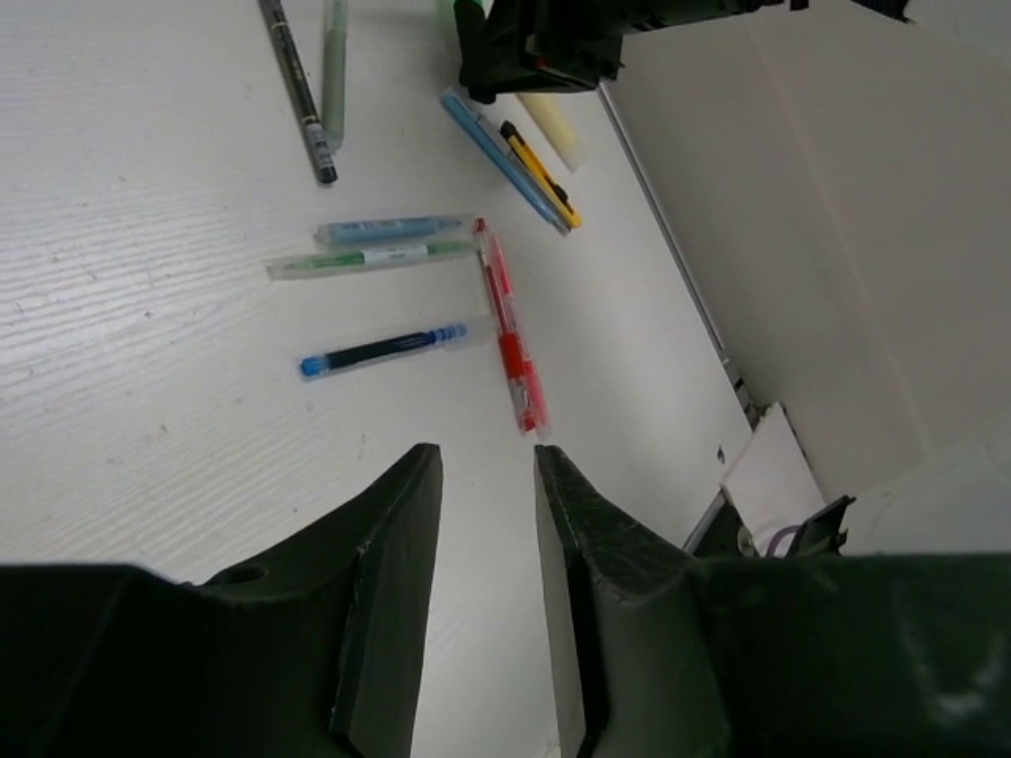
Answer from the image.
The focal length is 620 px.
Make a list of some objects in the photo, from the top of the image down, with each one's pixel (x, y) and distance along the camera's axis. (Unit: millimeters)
- green pen: [334, 84], 364 mm
- pale yellow marker: [542, 108], 513 mm
- light blue pen: [477, 127], 450 mm
- yellow pen: [507, 130], 470 mm
- black pen: [319, 149], 343 mm
- light blue pen: [351, 232], 342 mm
- green pen: [359, 259], 343 mm
- dark blue pen: [316, 367], 309 mm
- red pen: [522, 375], 410 mm

